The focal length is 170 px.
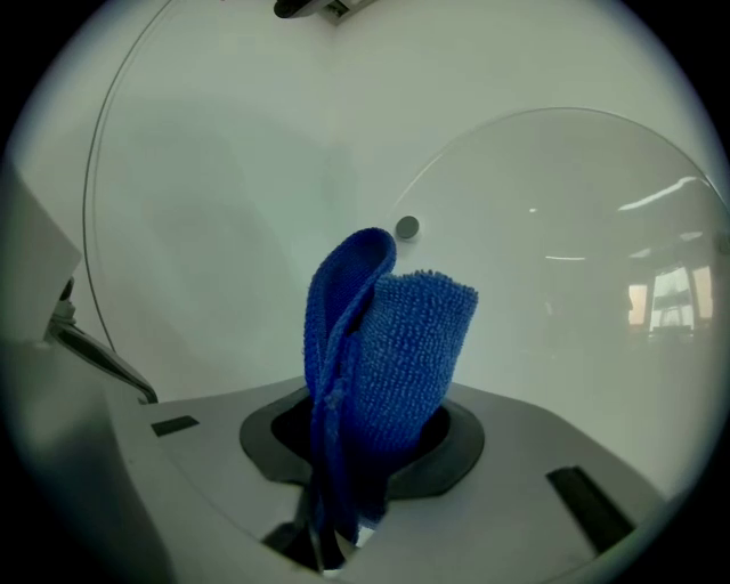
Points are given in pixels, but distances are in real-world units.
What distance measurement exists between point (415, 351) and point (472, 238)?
0.374m

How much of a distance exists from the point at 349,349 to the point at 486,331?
394 mm

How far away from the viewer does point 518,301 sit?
28.9 cm

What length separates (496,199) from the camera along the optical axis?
284 mm

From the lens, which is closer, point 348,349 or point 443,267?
point 348,349

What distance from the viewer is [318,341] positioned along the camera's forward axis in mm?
75

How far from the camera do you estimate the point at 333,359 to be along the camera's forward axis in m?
0.063

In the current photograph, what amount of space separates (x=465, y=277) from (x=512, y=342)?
182mm

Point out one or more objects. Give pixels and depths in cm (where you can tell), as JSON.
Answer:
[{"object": "cloth", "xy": [382, 355], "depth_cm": 5.5}, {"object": "lid", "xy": [548, 229]}, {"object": "small grey bumper", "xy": [407, 227], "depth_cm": 41.0}]

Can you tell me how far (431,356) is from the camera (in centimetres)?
5.2

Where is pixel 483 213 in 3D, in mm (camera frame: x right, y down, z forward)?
(248, -159, 307)

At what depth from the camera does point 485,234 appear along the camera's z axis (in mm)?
312

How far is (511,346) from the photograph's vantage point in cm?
30.4

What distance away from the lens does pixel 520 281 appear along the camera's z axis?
283mm

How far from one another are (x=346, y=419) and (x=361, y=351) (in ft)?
0.088

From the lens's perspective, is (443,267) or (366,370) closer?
(366,370)

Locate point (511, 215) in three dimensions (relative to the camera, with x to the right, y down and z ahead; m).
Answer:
(0.296, -0.151, 0.273)
